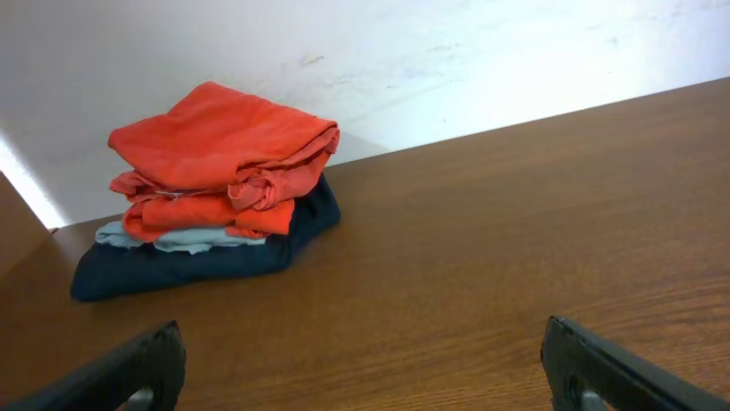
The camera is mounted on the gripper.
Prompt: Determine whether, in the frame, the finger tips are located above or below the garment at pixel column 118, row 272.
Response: Below

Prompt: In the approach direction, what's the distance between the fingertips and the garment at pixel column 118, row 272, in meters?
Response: About 0.27 meters

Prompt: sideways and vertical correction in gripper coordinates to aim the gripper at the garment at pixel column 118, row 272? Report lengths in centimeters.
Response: Left: 28 centimeters / down: 18 centimeters

